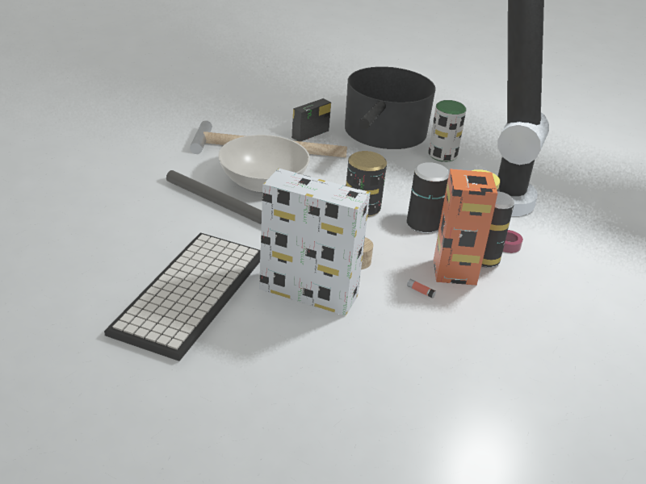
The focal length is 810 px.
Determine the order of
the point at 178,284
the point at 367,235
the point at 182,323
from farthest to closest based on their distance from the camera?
the point at 367,235, the point at 178,284, the point at 182,323

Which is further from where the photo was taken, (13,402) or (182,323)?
(182,323)

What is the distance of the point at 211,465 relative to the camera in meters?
1.046

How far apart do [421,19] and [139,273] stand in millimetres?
1530

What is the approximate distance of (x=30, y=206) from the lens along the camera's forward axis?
1512 millimetres

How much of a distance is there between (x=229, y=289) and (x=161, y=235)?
0.708ft

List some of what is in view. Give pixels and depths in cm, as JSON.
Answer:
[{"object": "keyboard", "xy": [185, 297], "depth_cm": 129.8}, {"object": "battery", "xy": [421, 288], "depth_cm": 137.1}]

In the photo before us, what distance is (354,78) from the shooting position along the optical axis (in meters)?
1.870

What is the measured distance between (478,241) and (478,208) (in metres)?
0.066

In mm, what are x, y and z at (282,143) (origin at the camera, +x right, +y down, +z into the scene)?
(-86, -206, 1689)

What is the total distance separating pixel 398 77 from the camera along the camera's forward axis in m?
1.911

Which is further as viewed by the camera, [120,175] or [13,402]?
[120,175]

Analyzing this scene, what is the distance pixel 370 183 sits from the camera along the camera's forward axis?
4.982ft

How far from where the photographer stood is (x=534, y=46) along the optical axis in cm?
144.3

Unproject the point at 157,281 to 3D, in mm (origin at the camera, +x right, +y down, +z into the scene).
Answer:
(-273, 66, 1326)

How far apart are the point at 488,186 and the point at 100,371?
671mm

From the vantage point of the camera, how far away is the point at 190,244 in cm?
142.4

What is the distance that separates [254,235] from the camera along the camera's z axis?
1.486 meters
